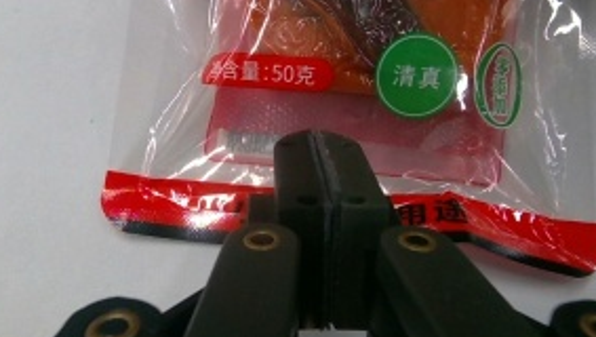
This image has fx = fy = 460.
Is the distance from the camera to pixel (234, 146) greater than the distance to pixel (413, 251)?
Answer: yes
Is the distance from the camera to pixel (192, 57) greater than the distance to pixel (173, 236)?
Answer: yes
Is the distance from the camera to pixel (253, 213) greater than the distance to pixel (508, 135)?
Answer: no
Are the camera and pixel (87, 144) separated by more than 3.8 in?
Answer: yes
